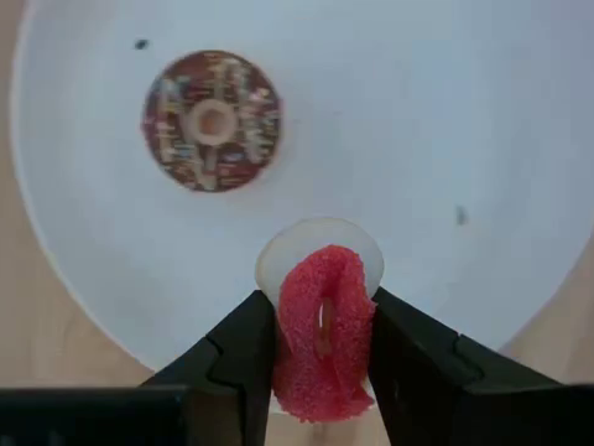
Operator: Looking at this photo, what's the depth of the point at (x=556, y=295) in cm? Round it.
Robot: approx. 17 cm
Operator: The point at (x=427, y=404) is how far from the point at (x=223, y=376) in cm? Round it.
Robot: approx. 3 cm
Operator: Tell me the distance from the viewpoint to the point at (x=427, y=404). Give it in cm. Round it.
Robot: approx. 7 cm
